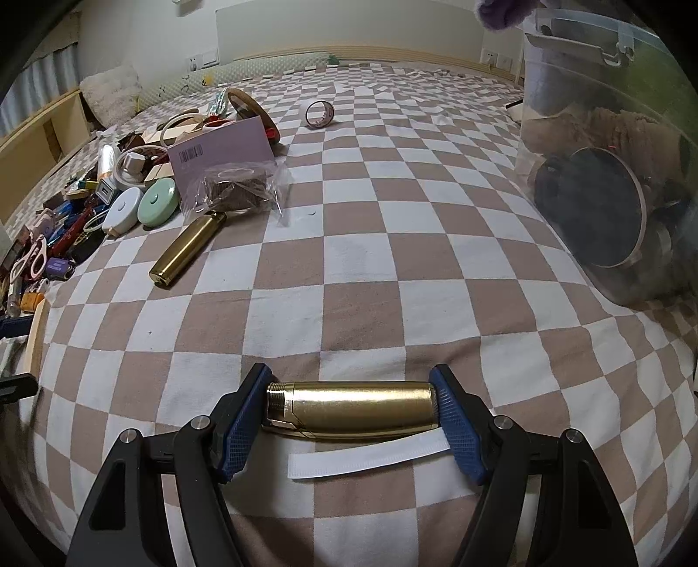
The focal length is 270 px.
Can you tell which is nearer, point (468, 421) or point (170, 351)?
point (468, 421)

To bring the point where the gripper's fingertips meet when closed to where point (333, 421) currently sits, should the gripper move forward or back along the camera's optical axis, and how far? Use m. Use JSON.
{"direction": "back", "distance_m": 0.033}

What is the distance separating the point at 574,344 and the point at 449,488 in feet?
0.352

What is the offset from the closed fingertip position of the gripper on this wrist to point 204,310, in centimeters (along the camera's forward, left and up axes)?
(0.2, 8.1, 3.1)

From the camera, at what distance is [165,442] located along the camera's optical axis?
0.065 meters

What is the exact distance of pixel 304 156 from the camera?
248 mm

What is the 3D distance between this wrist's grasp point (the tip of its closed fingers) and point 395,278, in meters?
0.055

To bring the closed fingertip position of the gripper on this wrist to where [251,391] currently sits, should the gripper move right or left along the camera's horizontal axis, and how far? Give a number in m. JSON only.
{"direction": "left", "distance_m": 0.039}

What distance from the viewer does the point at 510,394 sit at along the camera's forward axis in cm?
10.2

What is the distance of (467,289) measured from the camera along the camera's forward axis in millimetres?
139

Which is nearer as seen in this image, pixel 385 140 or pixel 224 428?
pixel 224 428

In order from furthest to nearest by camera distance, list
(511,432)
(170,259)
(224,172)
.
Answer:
(224,172), (170,259), (511,432)

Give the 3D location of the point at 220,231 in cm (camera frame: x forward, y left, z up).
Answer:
(17.3, 9.4, 4.9)

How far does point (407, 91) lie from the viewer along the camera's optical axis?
458 mm

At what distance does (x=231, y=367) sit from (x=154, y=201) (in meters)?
0.186

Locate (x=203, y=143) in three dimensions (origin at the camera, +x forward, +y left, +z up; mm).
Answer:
(183, 132, 139)

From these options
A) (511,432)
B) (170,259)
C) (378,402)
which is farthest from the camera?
(170,259)

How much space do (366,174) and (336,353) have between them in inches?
6.55

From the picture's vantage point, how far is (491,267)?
15.0 cm

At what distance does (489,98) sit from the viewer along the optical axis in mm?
501

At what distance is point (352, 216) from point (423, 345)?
10.2 cm

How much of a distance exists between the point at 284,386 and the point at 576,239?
0.243 metres

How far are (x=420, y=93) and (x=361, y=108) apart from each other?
22.8cm

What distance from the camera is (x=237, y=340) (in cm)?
12.1

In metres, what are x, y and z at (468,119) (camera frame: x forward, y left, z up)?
(0.348, -0.197, 0.305)

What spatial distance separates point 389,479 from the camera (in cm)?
8.4

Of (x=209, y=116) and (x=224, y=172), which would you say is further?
(x=209, y=116)
